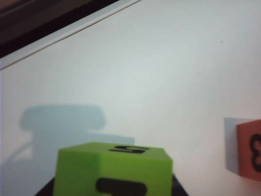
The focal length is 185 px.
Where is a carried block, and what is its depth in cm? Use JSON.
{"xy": [112, 171], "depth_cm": 7.4}
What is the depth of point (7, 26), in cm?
22.7
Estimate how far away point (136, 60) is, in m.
0.212
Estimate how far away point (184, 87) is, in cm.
20.3
